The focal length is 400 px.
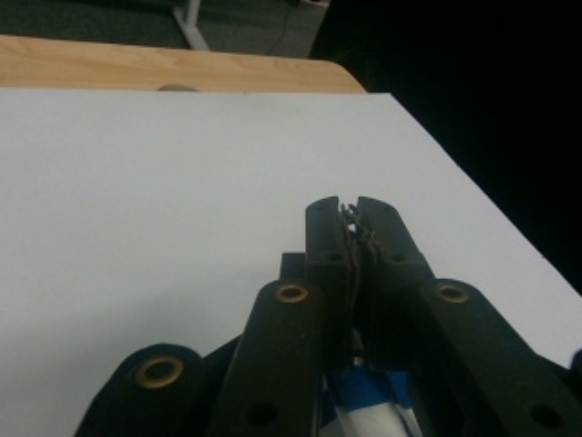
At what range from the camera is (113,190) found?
0.799 feet

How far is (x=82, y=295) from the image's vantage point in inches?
7.77

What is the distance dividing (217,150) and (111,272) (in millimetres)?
126

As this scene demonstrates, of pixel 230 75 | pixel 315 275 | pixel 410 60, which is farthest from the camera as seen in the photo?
pixel 410 60

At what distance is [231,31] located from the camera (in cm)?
179.4

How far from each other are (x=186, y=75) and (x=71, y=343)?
0.915 feet

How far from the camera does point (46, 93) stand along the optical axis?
0.28m

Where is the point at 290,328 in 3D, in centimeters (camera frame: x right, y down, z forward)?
(0.0, 1.8, 6.4)

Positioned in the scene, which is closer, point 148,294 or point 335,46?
point 148,294

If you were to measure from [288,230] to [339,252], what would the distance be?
186mm

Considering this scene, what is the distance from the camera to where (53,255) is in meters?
0.20

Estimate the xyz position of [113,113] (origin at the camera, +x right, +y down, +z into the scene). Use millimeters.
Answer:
(-126, -74, 286)

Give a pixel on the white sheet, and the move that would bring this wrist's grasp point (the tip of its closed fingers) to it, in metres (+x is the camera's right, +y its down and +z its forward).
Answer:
[110, 208], offset (-0.120, -0.013, 0.122)

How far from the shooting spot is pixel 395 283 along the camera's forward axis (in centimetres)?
8.0

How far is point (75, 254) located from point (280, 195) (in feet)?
0.45

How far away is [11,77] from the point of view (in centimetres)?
30.3

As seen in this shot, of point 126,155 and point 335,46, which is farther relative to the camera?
point 335,46

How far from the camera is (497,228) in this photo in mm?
367
